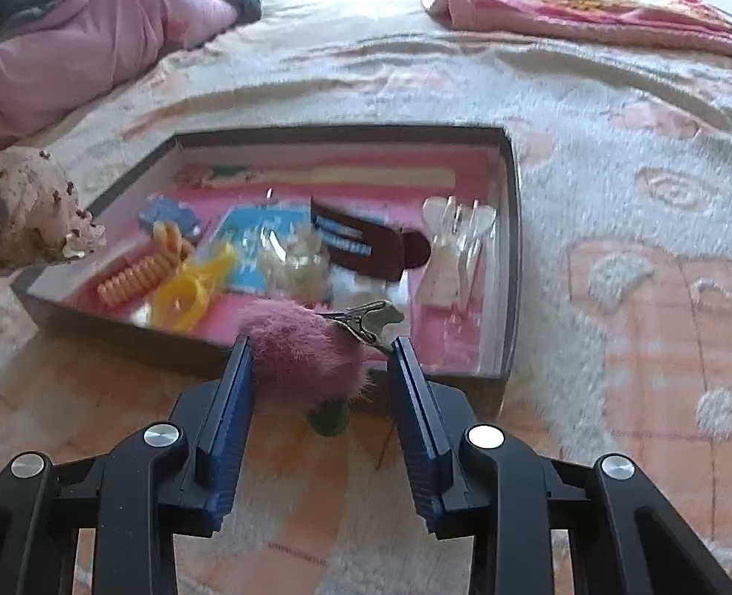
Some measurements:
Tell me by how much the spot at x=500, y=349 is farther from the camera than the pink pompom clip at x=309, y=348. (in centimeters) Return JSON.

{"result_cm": 8.5}

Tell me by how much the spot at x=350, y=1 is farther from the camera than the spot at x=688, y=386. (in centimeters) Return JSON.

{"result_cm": 88.3}

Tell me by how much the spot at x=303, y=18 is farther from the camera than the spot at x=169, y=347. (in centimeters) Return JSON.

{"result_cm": 74.3}

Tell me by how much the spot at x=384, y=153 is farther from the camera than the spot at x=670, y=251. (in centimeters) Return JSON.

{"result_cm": 11.0}

